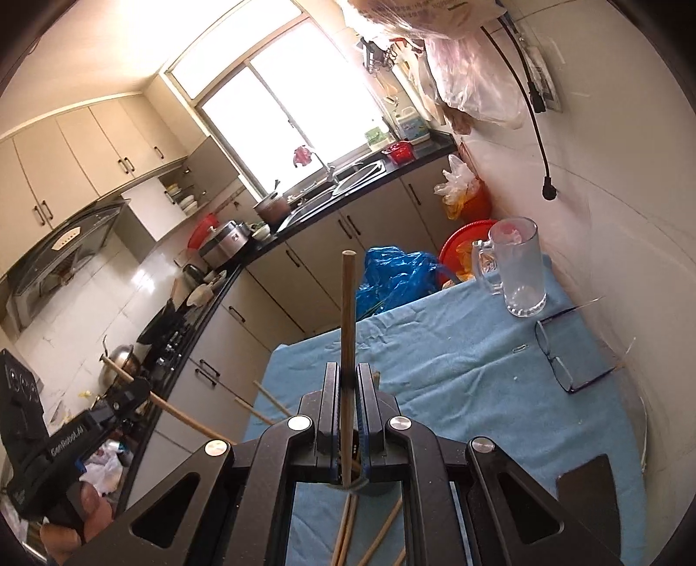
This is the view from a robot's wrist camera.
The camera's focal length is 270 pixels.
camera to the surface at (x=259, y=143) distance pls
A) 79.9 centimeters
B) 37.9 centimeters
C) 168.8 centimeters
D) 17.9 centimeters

C

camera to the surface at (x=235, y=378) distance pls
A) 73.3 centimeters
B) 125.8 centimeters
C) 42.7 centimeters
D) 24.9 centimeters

B

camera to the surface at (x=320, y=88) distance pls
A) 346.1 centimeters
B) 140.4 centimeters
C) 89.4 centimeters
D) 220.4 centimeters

B

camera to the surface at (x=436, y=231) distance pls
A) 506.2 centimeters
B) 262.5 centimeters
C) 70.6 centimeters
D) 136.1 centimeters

D

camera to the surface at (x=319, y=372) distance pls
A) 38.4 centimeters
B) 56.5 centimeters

B

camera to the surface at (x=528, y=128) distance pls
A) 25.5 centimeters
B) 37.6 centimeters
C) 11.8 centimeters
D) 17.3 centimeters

B

